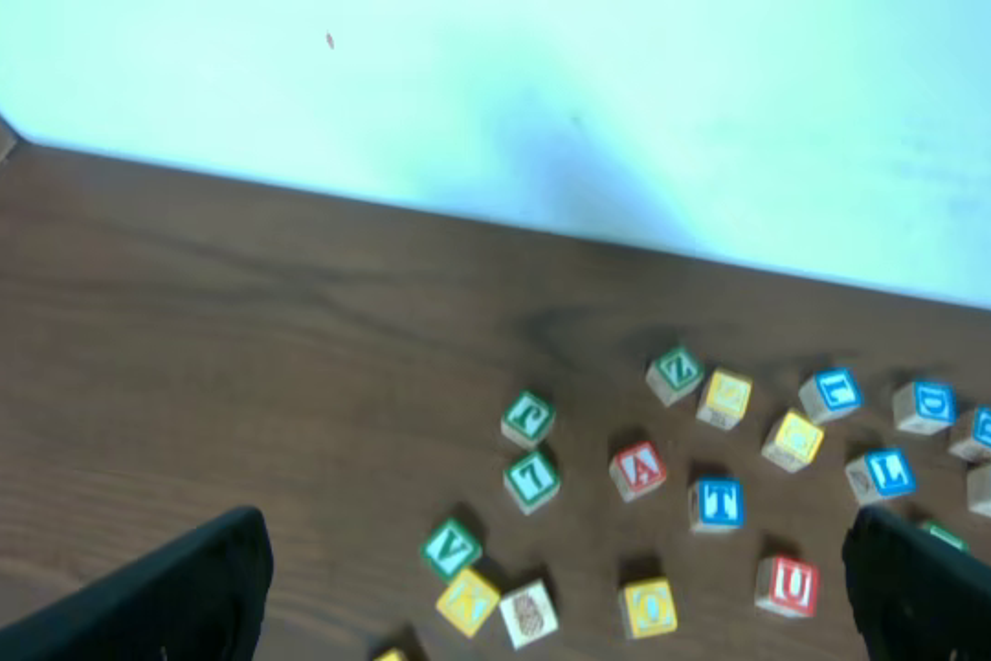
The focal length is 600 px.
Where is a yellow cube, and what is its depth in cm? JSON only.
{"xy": [648, 606], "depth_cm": 38.5}
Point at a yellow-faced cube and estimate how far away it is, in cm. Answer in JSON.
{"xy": [468, 599], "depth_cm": 37.9}
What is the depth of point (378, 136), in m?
0.49
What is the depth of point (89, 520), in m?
0.41
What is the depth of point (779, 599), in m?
0.39
